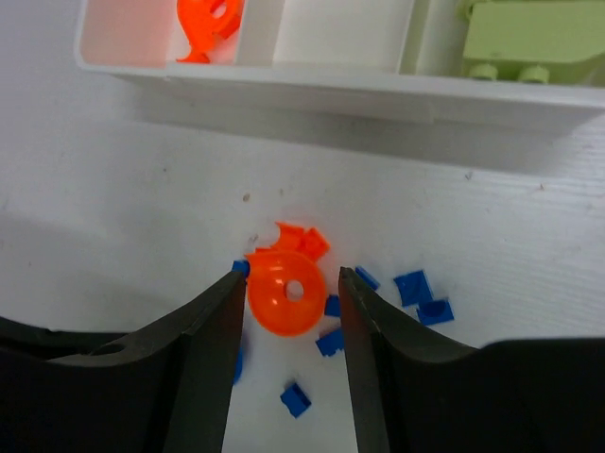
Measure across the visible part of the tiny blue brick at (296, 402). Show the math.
Real size ≈ 1.6 cm
Edge pixels: (286, 389), (303, 411)
Apparent size = √((303 − 286)² + (411 − 389)²) = 28 px
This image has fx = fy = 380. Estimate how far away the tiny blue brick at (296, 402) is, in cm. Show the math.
Depth = focal length × real size ÷ apparent size = 380 × 1.6 ÷ 28 = 21.7 cm
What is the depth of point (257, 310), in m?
0.212
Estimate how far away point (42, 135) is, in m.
0.314
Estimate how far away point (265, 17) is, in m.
0.208
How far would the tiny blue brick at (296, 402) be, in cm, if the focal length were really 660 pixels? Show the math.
Depth = focal length × real size ÷ apparent size = 660 × 1.6 ÷ 28 = 37.7 cm
